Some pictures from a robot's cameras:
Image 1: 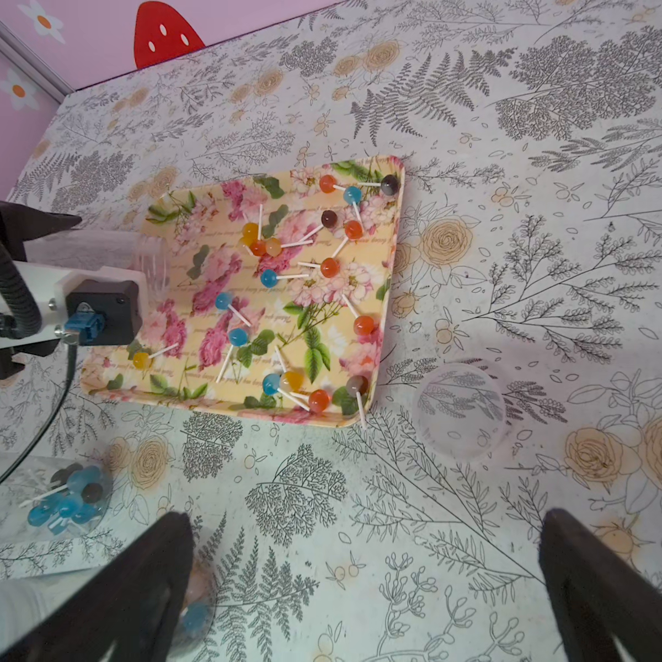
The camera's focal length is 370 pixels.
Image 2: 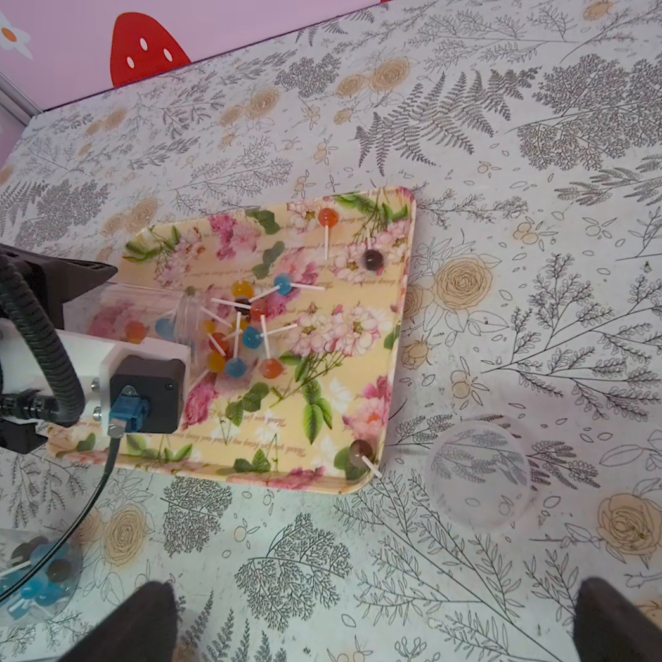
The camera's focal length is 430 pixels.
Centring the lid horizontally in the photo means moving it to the left.
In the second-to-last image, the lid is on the right.
